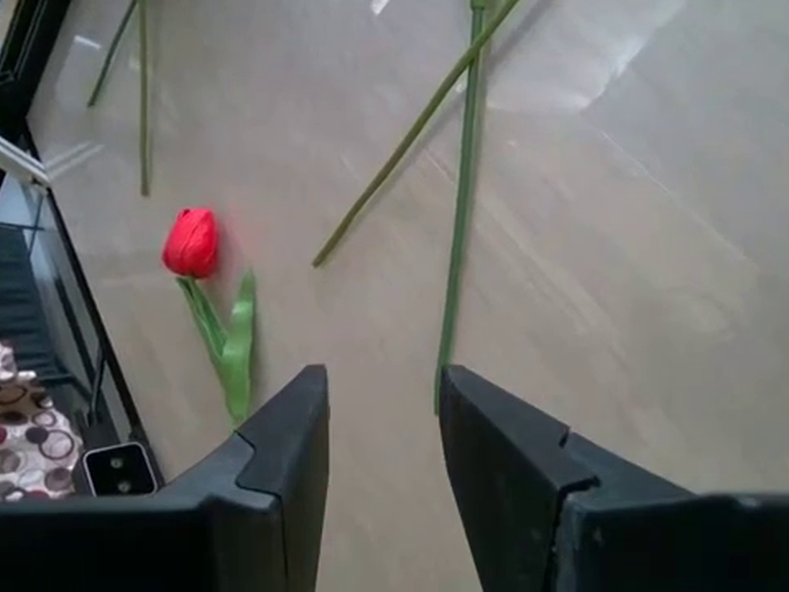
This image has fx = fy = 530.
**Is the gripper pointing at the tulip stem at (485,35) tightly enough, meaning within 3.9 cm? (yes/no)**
No

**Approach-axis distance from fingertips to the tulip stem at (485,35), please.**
Roughly 16.1 cm ahead of the tips.

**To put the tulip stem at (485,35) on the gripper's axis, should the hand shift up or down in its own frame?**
Move the gripper up.

